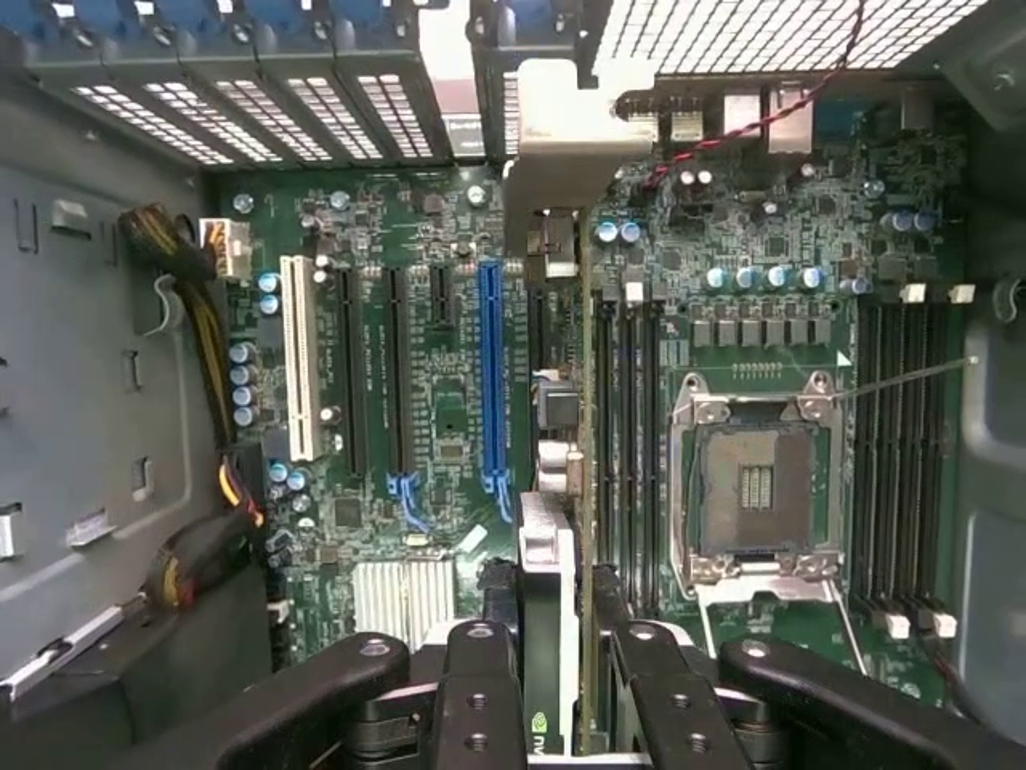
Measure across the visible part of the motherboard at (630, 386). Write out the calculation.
Physical span ≈ 31.8 cm
Endpoints: (233, 361), (956, 407)
Span in the image = √((956 - 233)² + (407 - 361)²) = 724 px
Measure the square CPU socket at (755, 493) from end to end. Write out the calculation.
Physical span ≈ 5.7 cm
Endpoints: (755, 427), (755, 554)
Span in the image = 554 - 427 = 127 px
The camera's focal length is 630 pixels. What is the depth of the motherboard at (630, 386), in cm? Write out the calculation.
Distance = focal length × physical span / span in the image = 630 × 31.8 / 724 = 27.7 cm
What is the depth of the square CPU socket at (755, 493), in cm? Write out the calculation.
Distance = focal length × physical span / span in the image = 630 × 5.7 / 127 = 28.3 cm
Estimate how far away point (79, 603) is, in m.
0.19
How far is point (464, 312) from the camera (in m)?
0.27
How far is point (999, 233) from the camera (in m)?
0.25
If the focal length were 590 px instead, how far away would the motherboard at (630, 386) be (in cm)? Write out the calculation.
Distance = focal length × physical span / span in the image = 590 × 31.8 / 724 = 25.9 cm
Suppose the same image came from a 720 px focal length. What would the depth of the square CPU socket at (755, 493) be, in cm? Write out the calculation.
Distance = focal length × physical span / span in the image = 720 × 5.7 / 127 = 32.3 cm
